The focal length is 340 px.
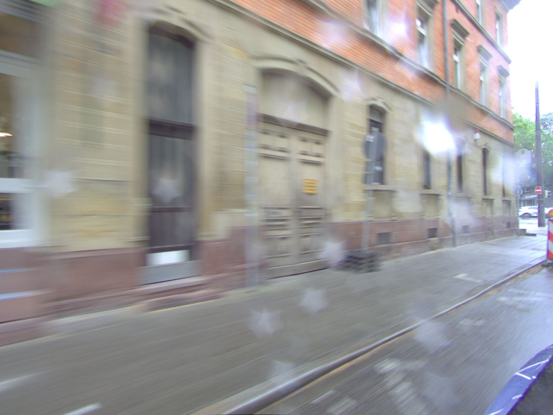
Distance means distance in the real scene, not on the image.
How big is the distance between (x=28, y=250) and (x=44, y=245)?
0.34 m

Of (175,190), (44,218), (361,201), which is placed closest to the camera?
(44,218)

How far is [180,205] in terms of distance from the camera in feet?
16.6

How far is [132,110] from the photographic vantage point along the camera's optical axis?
4433mm

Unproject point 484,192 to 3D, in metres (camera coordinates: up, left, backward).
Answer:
(0.62, -8.67, -15.02)

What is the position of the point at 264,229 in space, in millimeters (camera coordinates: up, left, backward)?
(-397, 232, -6410)

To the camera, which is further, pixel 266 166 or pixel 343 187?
pixel 343 187

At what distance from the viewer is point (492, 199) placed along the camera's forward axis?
15.8 m

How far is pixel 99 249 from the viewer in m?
4.09

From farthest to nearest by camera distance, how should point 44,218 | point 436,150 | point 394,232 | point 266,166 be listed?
point 436,150 > point 394,232 > point 266,166 > point 44,218

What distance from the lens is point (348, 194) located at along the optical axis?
7.93m

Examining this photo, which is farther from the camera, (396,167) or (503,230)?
(503,230)

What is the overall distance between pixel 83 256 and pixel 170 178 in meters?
1.61

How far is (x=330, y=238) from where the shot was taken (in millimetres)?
7720

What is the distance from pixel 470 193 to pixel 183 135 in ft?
39.0

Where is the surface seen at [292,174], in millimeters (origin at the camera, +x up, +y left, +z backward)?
(638, -315, -6942)

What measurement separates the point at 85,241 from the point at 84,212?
13.3 inches

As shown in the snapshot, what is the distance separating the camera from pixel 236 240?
553 cm

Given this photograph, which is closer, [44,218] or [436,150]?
[44,218]

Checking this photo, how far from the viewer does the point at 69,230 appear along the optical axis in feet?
12.7

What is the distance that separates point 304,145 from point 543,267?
7.04m

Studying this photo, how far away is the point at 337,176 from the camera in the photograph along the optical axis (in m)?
7.70

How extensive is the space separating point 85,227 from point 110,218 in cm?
32
